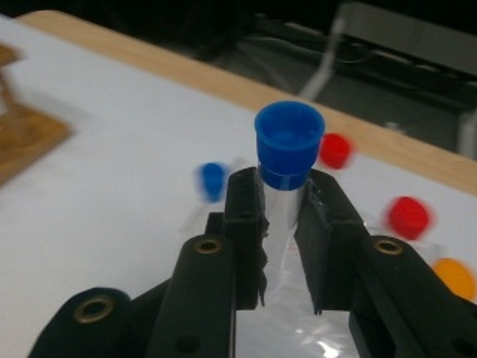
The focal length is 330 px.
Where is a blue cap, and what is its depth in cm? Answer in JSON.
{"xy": [289, 123], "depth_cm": 6.9}
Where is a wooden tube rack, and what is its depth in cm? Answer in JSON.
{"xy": [5, 142], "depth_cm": 30.5}
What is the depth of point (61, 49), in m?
0.456
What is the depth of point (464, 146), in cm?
140.6
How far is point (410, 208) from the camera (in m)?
0.160
